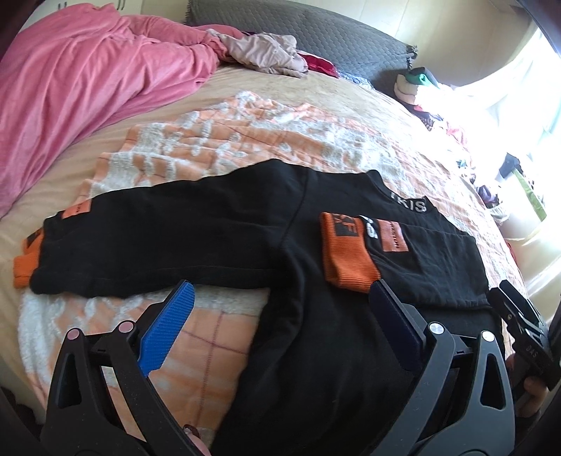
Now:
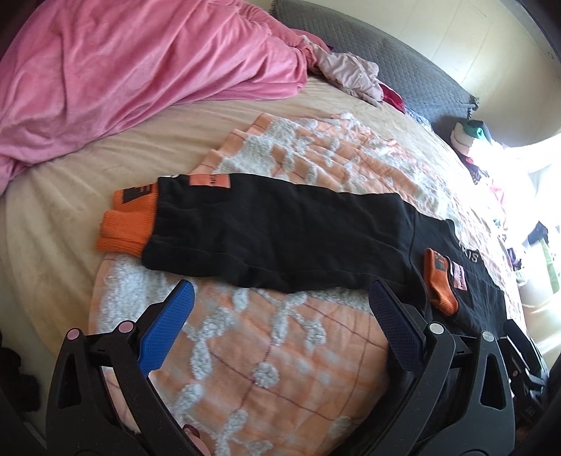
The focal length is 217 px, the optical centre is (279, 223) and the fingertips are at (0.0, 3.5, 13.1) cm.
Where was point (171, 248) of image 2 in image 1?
[42, 275]
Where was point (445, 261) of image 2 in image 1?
[358, 222]
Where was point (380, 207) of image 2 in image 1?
[247, 182]
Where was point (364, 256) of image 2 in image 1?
[208, 245]
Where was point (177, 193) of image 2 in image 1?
[54, 229]
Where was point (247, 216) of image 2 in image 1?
[98, 234]
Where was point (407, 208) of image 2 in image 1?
[296, 172]
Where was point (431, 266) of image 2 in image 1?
[329, 235]
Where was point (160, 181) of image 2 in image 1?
[45, 222]
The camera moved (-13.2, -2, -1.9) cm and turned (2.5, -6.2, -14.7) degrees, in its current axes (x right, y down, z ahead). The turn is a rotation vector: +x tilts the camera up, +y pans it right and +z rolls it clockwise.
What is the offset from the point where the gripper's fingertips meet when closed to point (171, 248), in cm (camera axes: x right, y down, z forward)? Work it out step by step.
In image 1: (42, 275)
Lens distortion: too large to triangulate
Depth by eye ≈ 14.0 cm
Right of the camera ≈ -7.7 cm
Down from the camera ≈ 1.8 cm
From the fingertips = (right, down, depth) − fingertips = (-7.7, 1.8, 14.0) − (0.0, 3.5, 13.1) = (-7.7, -1.7, 0.9) cm
Would the fingertips close on that exact spot? no
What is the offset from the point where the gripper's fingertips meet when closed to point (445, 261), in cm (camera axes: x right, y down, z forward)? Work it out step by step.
In image 1: (358, 222)
Lens distortion: too large to triangulate
Depth by eye ≈ 24.5 cm
Right of the camera ≈ 24.3 cm
Down from the camera ≈ 5.6 cm
From the fingertips = (right, down, depth) − fingertips = (24.3, 5.6, 24.5) − (0.0, 3.5, 13.1) = (24.3, 2.1, 11.4) cm
Would the fingertips close on that exact spot? no
